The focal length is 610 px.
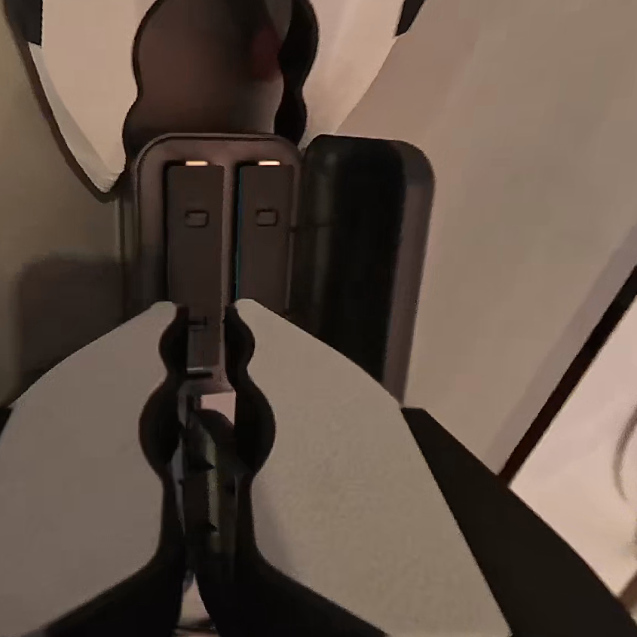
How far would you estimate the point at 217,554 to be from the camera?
0.19 m

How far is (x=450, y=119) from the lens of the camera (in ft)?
0.79

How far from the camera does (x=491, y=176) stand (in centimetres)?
25.6

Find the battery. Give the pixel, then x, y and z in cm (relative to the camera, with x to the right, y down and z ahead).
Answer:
[192,245], at (-3.6, -1.9, 16.2)

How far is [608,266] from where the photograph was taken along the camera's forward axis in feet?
0.97

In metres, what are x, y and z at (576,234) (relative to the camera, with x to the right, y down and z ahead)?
(0.102, -0.033, 0.282)

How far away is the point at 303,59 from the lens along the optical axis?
161 mm

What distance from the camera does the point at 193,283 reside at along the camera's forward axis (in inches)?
6.52

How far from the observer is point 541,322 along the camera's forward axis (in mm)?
291

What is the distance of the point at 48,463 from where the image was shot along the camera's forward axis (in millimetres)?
78
